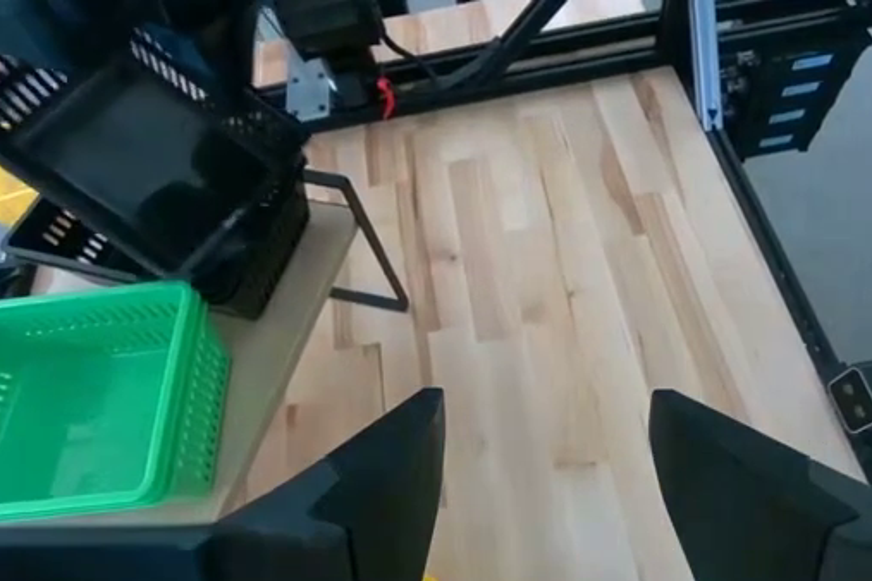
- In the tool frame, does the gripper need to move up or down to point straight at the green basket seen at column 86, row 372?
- down
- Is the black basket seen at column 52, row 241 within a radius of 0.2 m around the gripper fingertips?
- no
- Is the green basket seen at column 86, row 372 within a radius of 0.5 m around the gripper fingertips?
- yes
